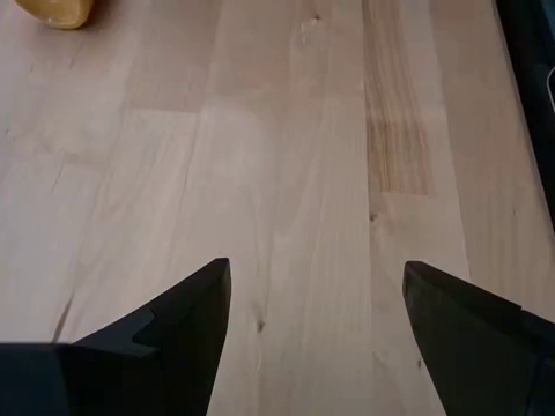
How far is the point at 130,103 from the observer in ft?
0.72

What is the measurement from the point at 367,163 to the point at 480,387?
14.9 centimetres

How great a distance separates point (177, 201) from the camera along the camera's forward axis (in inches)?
7.57

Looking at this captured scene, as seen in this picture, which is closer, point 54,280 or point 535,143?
point 54,280

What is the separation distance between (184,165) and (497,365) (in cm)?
17.0

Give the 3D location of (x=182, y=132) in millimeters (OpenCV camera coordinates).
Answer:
(-54, -43, 211)

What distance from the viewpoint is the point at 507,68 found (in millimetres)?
241

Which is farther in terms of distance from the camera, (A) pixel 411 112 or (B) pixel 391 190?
(A) pixel 411 112

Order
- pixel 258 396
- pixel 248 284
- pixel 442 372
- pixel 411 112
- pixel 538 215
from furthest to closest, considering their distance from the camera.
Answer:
pixel 411 112 > pixel 538 215 > pixel 248 284 > pixel 258 396 > pixel 442 372

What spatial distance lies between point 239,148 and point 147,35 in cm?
10.7

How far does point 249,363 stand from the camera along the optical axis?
0.16 metres

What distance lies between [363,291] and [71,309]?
135mm

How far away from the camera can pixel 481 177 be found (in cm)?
20.7

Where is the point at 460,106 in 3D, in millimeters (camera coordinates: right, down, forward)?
(110, -61, 226)

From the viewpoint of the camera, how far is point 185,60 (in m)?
0.23

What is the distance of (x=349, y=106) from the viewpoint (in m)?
0.22

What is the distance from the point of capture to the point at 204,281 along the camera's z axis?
8.8 centimetres

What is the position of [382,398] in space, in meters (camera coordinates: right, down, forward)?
(0.044, 0.081, 0.157)

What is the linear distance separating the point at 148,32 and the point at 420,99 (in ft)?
0.58

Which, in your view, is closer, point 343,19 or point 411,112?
point 411,112

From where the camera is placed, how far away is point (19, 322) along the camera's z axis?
165mm

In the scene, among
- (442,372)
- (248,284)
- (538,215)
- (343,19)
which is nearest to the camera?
(442,372)

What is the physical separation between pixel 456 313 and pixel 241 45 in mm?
215
